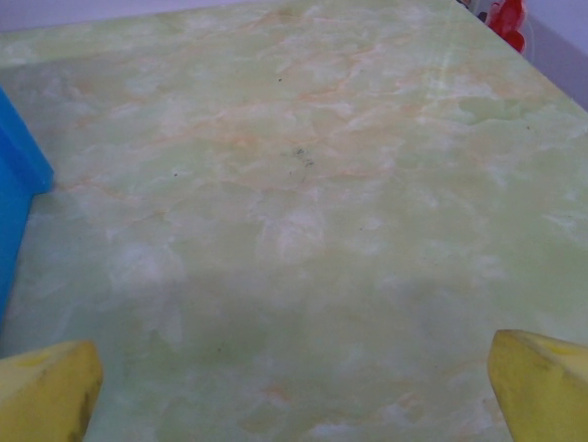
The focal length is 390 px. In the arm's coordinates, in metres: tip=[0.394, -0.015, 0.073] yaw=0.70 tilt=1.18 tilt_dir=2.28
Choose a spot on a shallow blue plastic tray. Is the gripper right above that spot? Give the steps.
Shallow blue plastic tray: pixel (5, 168)
Where the gripper would land: (298, 423)
Gap right in the image ≈ -0.141 m
Gap up in the image ≈ 0.107 m
Image right, in the arm's axes = (cos(yaw), sin(yaw)) = (cos(0.70), sin(0.70)) = (0.765, 0.644)
Image up, in the arm's axes = (-sin(yaw), cos(yaw)) = (-0.644, 0.765)
Move = gap right × image right + gap up × image up = -0.141 × (0.765, 0.644) + 0.107 × (-0.644, 0.765) = (-0.177, -0.009) m
Target = tip + move = (0.394, -0.015) + (-0.177, -0.009) = (0.217, -0.024) m
Length of the move = √((-0.177)² + (-0.009)²) = 0.177 m
Lined up (within 0.02 m)? 0.177 ≥ 0.02, so no
